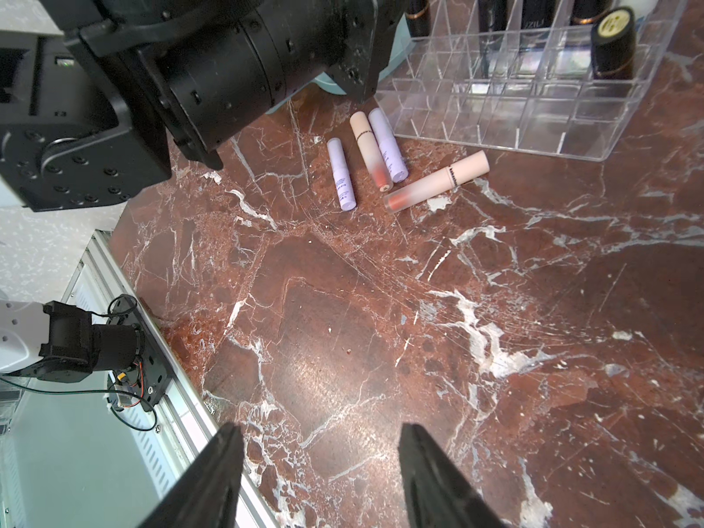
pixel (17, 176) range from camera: 13.1 cm
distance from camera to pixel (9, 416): 59.7 cm
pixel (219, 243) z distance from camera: 41.2 cm
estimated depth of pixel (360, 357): 29.4 cm
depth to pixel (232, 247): 39.8 cm
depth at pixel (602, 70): 21.4 cm
